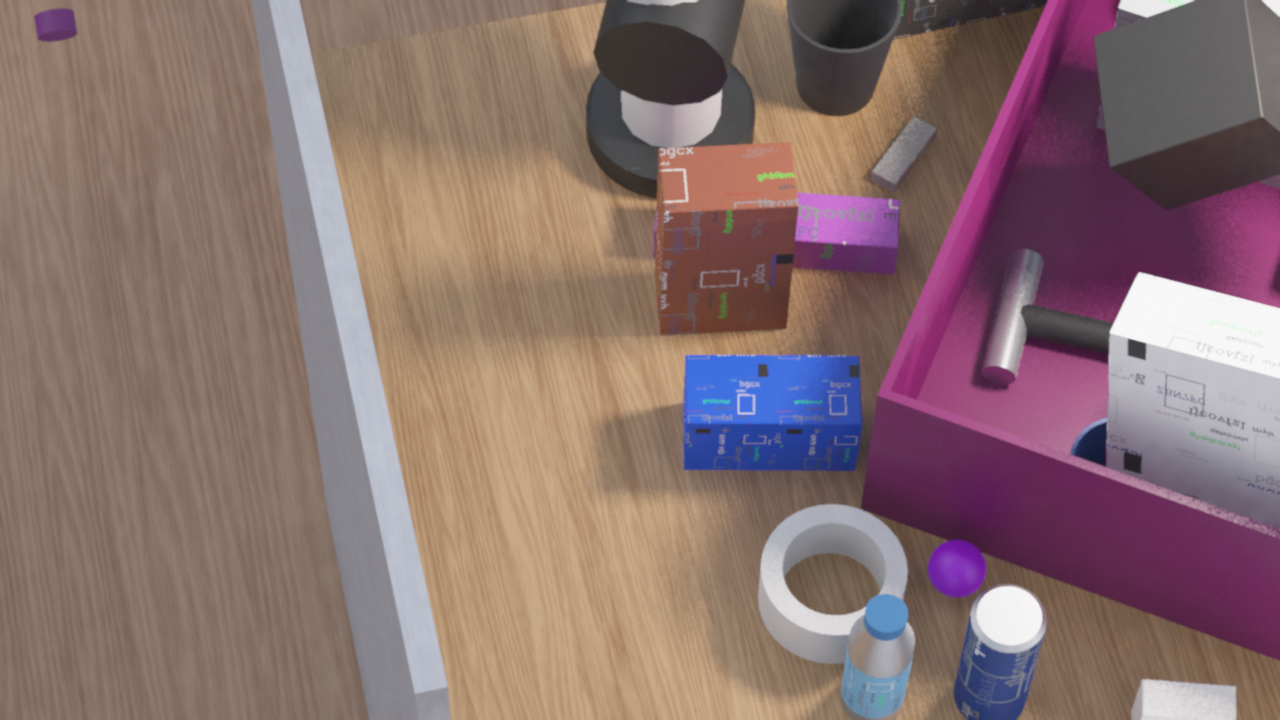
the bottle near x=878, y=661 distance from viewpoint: 228 centimetres
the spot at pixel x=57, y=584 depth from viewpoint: 330 centimetres
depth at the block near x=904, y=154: 261 centimetres
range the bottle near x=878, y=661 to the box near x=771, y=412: 23 centimetres
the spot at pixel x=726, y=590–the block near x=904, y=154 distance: 41 centimetres
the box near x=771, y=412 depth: 242 centimetres
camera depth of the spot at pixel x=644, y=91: 250 centimetres
